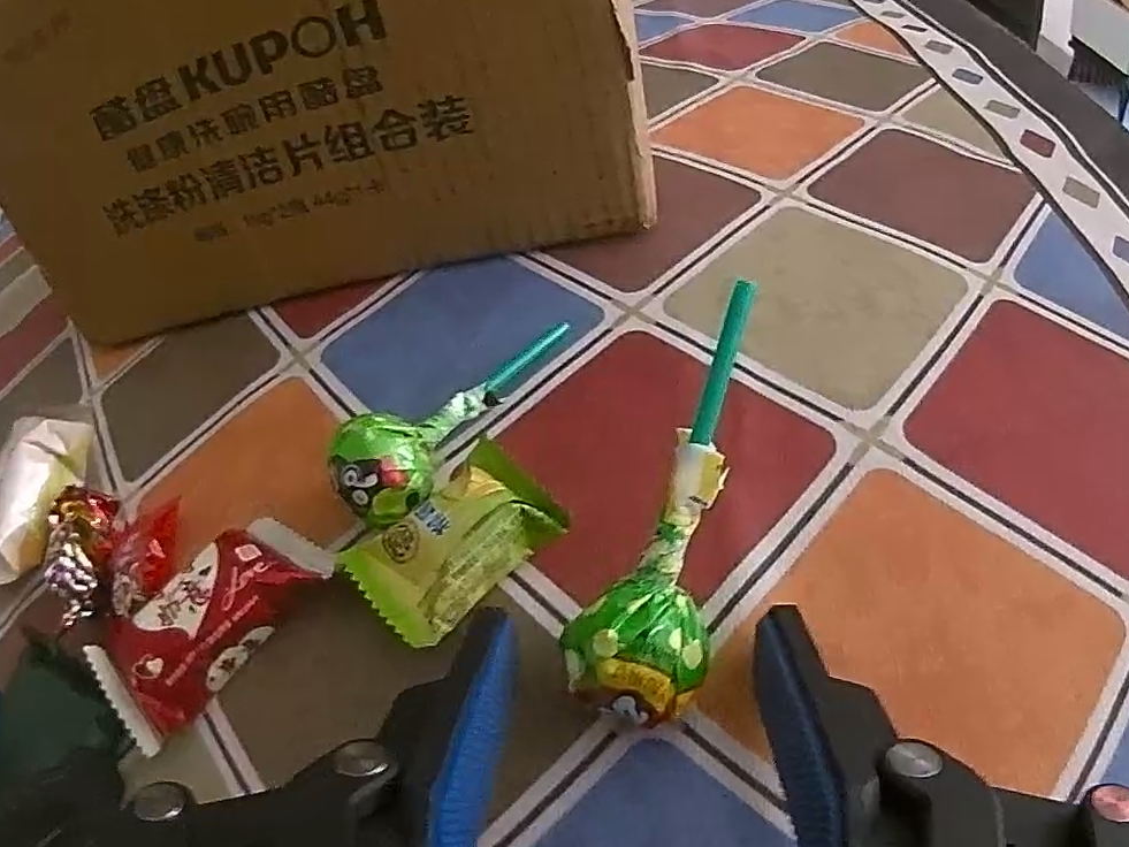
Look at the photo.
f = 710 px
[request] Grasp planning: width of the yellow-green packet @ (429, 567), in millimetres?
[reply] 22 millimetres
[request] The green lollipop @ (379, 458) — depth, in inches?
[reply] 5.6 inches
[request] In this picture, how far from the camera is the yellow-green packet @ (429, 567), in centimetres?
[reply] 13.3 centimetres
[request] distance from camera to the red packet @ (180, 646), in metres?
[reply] 0.121 metres
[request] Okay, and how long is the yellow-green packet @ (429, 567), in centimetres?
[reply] 4.2 centimetres
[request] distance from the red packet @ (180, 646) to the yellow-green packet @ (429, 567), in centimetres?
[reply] 5.8 centimetres
